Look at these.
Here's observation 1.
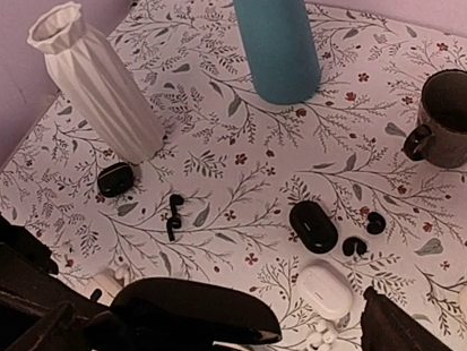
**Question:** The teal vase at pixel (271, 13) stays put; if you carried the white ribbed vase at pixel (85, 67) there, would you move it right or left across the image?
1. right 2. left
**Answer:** 1

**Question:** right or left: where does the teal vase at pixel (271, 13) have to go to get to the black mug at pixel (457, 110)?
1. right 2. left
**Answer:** 1

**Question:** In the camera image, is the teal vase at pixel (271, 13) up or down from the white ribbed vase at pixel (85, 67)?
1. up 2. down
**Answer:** 1

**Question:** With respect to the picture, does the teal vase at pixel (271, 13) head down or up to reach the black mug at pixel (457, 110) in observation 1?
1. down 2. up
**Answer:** 1

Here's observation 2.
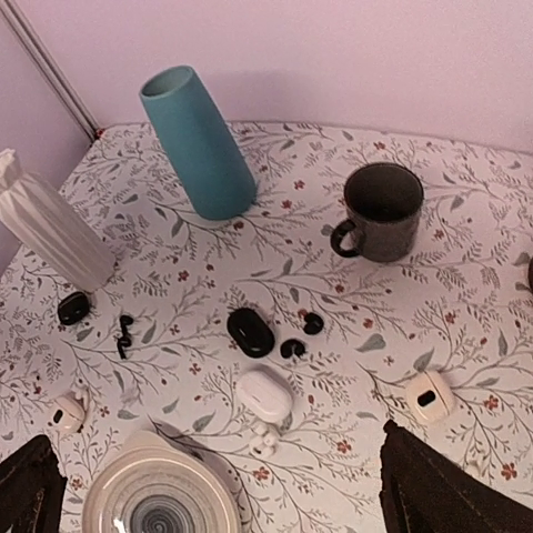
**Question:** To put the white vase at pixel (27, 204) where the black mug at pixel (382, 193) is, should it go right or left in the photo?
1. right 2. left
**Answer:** 1

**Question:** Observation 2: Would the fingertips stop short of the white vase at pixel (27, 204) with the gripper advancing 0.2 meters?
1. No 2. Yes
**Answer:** 2

